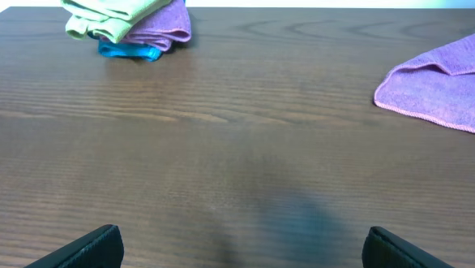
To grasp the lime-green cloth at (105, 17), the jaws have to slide left.
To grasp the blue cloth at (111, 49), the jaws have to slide left.
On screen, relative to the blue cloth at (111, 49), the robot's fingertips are lower.
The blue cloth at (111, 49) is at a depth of 41.2 centimetres.
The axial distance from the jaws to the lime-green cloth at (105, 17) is 30.4 centimetres.
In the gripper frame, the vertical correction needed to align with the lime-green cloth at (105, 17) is 7.4 centimetres up.
